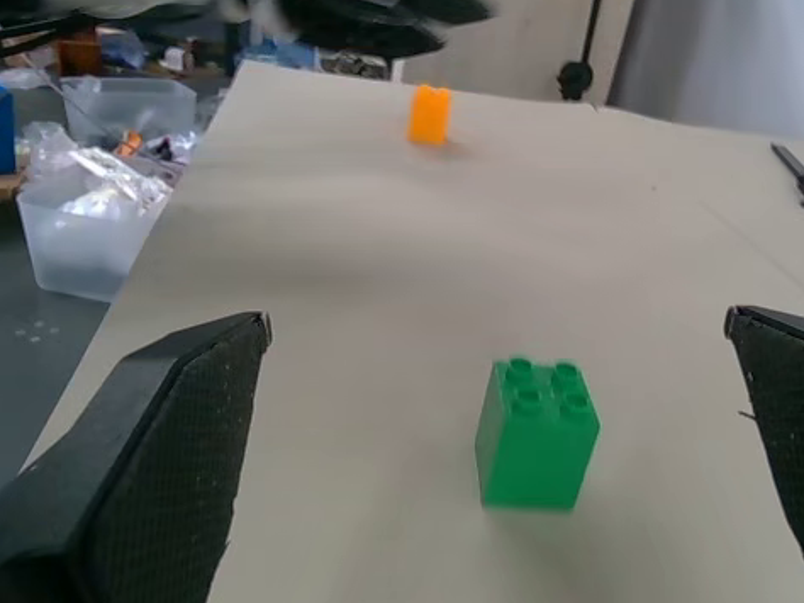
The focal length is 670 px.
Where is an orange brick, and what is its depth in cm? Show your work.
Pixel: (429, 112)
Opposite edges: (408, 113), (451, 117)
Apparent size = √((451 - 408)² + (117 - 113)²) = 43 px
Physical size ≈ 3.6 cm
Depth = focal length · physical size / apparent size = 670 · 3.6 / 43 = 56.1 cm
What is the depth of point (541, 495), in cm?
22.0
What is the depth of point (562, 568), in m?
0.20
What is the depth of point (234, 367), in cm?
9.0
